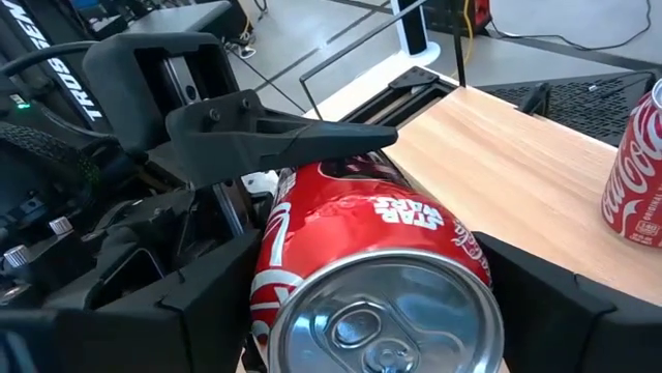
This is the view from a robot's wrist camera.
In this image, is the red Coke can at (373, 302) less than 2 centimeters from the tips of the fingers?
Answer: No.
